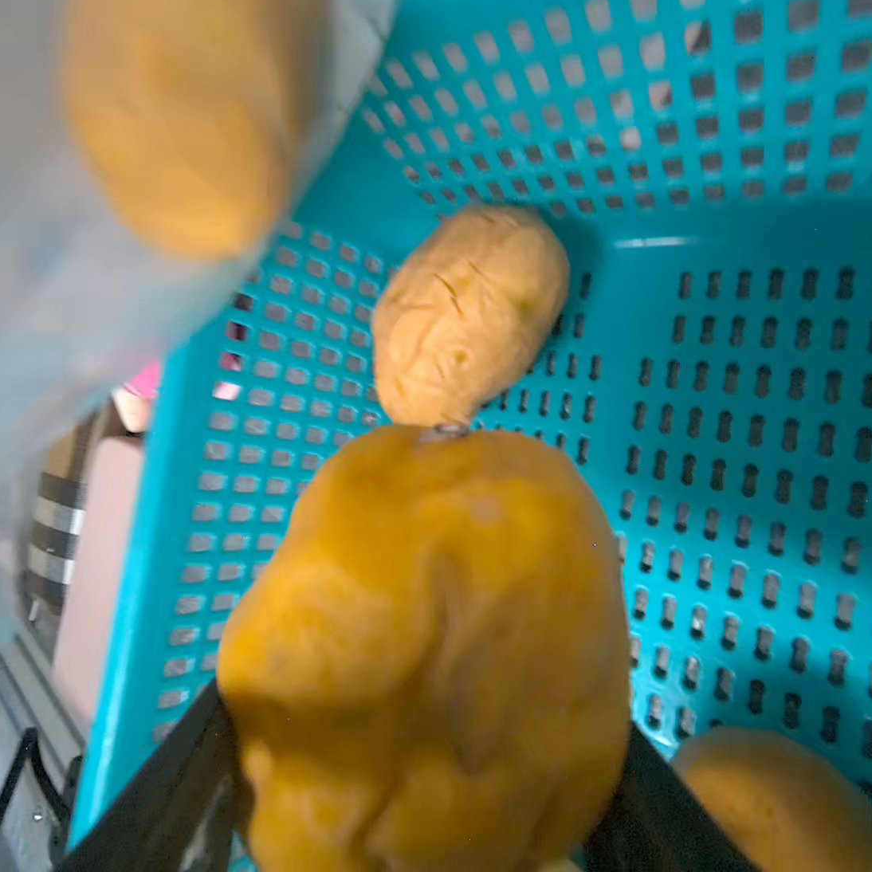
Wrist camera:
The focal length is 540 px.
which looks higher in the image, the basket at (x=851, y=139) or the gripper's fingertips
In the image, the basket at (x=851, y=139) appears higher than the gripper's fingertips.
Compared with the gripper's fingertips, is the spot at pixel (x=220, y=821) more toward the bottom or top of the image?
The spot at pixel (x=220, y=821) is nearer the bottom of the image than the gripper's fingertips.
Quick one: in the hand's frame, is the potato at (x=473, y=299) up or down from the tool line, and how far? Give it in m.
In the wrist view, the vertical jog that puts the tool tip in line with the potato at (x=473, y=299) is 0.034 m up.
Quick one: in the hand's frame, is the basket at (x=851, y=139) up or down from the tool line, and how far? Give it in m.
In the wrist view, the vertical jog that puts the tool tip in line with the basket is 0.081 m up.
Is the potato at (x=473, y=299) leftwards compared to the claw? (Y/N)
N
